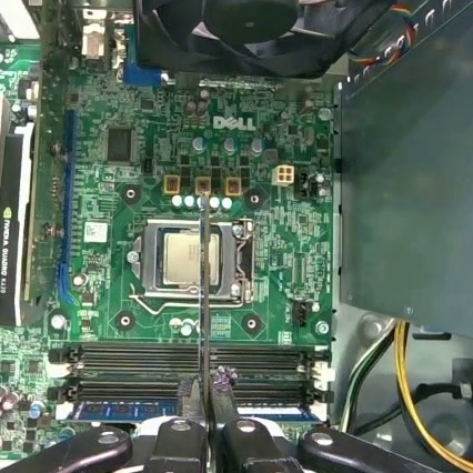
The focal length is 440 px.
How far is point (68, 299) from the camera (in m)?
0.25
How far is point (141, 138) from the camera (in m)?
0.27
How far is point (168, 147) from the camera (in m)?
0.27
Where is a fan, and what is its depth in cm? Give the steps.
Position in the image: (234, 12)
Edge pixels: (136, 14), (382, 14)
Span in the image = 382 - 136 = 246 px
Actual span ≈ 9.5 cm
Depth = focal length · actual span / span in the image = 440 · 9.5 / 246 = 17.0 cm
